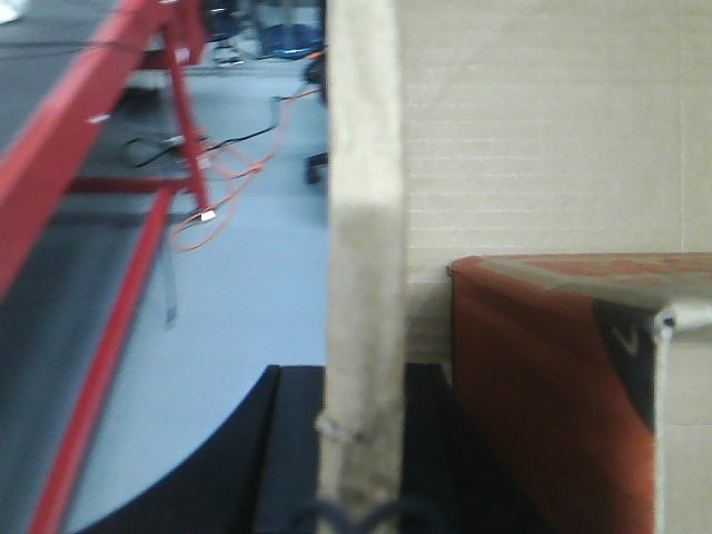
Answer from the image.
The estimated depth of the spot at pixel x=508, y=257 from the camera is 9.0 in.
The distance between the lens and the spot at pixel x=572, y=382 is 4.7 in.
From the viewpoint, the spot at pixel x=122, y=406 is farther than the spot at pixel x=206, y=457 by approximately 38.6 in.
